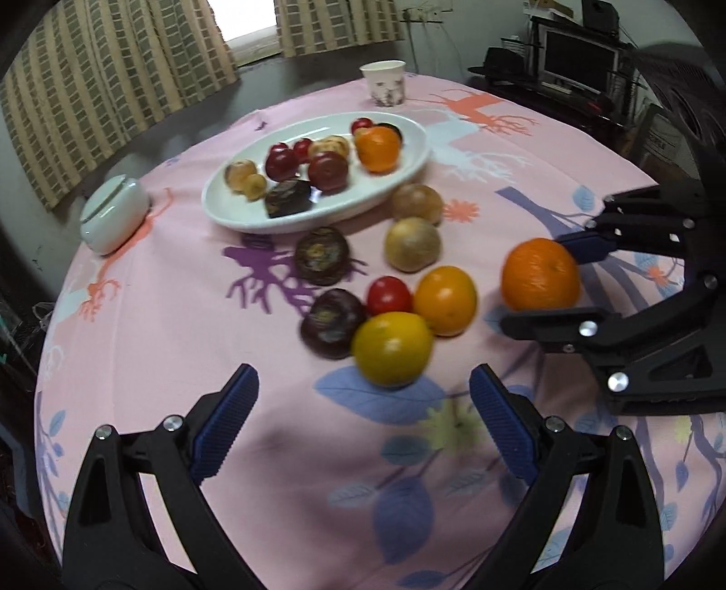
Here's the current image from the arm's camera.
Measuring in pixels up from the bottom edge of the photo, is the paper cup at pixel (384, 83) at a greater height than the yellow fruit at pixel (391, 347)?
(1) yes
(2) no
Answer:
(1) yes
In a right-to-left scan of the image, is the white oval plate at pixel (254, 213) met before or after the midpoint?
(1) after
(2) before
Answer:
(1) after
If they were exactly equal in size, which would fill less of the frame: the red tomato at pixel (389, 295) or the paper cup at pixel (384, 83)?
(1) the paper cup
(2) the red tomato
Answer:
(1) the paper cup
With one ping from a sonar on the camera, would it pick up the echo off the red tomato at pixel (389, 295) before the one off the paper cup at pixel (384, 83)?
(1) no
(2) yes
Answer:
(2) yes
